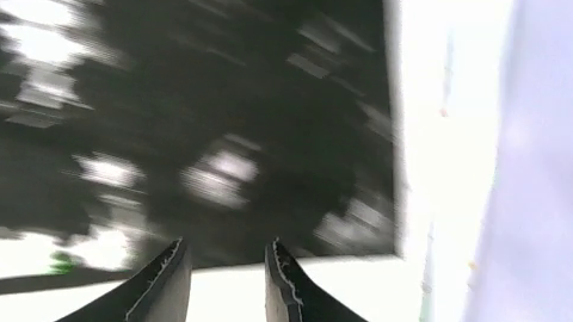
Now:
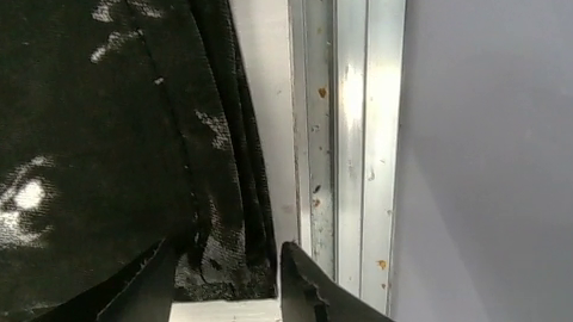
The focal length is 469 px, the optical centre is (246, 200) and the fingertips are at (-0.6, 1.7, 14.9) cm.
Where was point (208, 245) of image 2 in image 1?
[351, 204]
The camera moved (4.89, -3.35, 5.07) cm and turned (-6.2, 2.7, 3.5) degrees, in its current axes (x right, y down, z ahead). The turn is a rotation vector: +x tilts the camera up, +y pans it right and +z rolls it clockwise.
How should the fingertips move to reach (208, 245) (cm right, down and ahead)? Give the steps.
Match in image 1: (351, 204)
Lens distortion: small
Without the rotation = (351, 204) rotated by (6.2, -2.7, -3.5) degrees = (327, 148)
Disparity in x = 327 - 208 = 119 px
Pixels from centre = 327 - 246 = 81 px
Depth = (focal length · move right - pixels from centre · move ahead) / disparity = (469 · 4.89 - 81 · 5.07) / 119 = (2293.41 - 410.67) / 119 = 1882.74 / 119 = 15.8 cm
Right of the camera = (x - centre x) · depth / focal length = (208 - 246) · 15.8 / 469 = -1.3 cm
Down from the camera = (y - centre y) · depth / focal length = (245 - 200) · 15.8 / 469 = 1.5 cm
Offset = (right, down, depth) - fingertips = (-1.3, 1.5, 15.8) - (-0.6, 1.7, 14.9) = (-0.7, -0.2, 0.9) cm
If I closed now, would that point be between the fingertips? maybe
